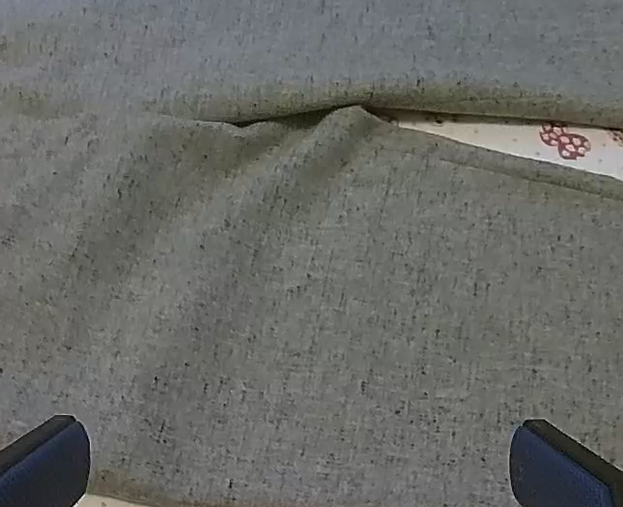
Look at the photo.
Of the two, pixel (331,113) and pixel (622,35), which one is farther back? It's pixel (622,35).
Nearer to camera: pixel (575,488), or pixel (352,239)? It looks like pixel (575,488) is nearer.
Which one is deeper in the image, pixel (402,421) or pixel (243,252)? Pixel (243,252).
Depth to pixel (452,97), please. Measure in inches. Roughly is fine. Roughly 15 in.
